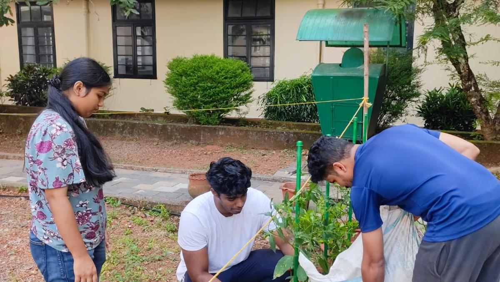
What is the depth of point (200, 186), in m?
4.434
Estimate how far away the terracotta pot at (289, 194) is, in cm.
403.5
